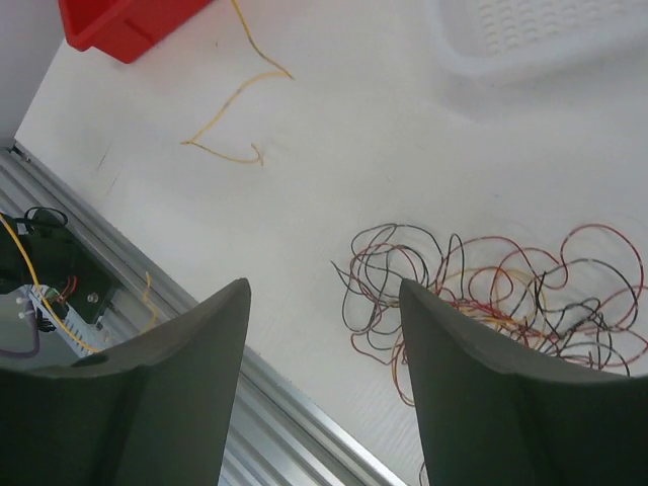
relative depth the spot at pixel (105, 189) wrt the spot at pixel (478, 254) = 17.4cm.
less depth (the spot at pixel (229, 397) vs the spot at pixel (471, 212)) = The spot at pixel (229, 397).
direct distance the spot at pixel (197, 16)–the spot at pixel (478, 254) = 46.9cm.
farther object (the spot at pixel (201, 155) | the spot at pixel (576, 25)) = The spot at pixel (201, 155).
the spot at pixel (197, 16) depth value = 52.2cm.
